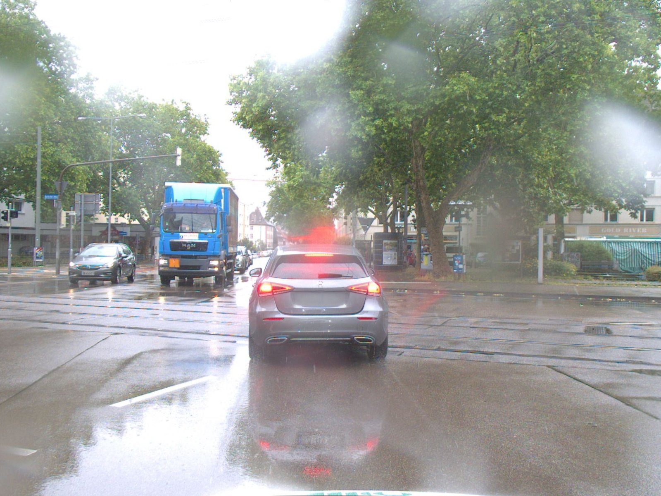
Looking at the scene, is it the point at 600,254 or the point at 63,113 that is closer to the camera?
the point at 600,254

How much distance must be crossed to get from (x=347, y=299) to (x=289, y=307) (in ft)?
2.27

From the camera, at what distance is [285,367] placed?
7.71 meters

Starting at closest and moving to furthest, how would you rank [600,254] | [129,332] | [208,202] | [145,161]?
[129,332]
[208,202]
[600,254]
[145,161]

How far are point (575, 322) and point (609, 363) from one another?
522cm

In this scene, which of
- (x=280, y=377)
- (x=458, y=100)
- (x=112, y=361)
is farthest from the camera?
(x=458, y=100)

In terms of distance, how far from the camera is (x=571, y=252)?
46.9m

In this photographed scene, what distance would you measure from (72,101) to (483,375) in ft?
168

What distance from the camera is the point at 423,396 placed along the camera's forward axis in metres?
7.59

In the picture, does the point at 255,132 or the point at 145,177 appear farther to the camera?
the point at 145,177

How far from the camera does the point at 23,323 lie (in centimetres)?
1216

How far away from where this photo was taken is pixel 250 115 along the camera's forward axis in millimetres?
32059

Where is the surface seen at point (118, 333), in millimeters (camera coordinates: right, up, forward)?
(-3484, -1342, 10948)

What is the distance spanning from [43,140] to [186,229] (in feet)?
102

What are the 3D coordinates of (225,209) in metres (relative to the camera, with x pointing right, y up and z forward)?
(-4.24, 1.47, 26.99)

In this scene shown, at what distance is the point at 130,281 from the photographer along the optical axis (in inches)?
1095

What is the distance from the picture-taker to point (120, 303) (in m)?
16.7

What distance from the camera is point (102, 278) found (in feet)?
80.7

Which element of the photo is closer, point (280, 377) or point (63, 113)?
point (280, 377)

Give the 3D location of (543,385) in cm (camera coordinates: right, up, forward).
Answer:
(227, -140, 715)

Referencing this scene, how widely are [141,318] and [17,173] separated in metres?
38.8

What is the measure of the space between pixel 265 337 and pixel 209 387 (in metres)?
0.93

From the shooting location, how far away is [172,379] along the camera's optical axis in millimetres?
7369
